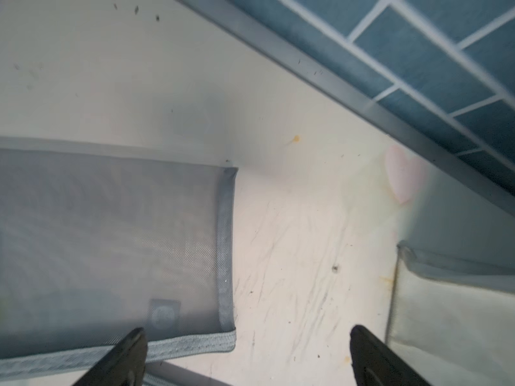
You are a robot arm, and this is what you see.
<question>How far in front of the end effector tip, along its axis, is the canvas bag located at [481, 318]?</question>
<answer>38 millimetres in the pointing direction.</answer>
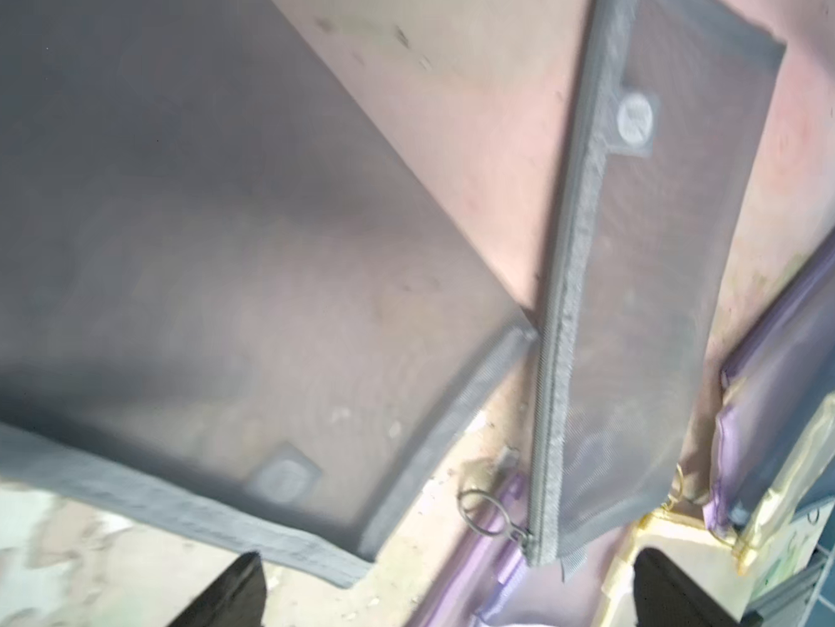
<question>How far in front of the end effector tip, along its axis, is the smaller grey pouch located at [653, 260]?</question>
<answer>129 millimetres in the pointing direction.</answer>
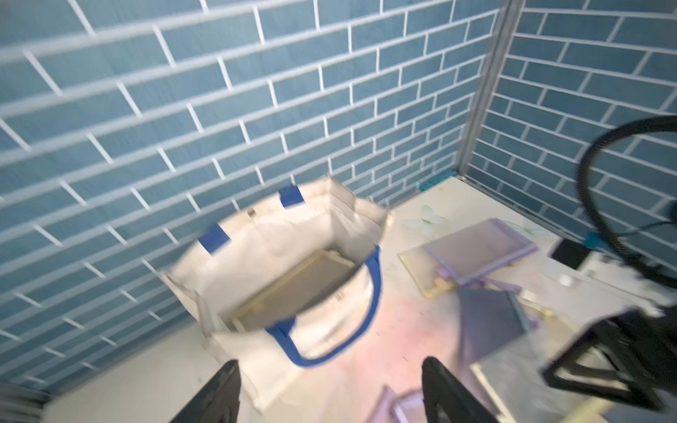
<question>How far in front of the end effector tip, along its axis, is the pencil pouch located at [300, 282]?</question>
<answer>334 millimetres in the pointing direction.</answer>
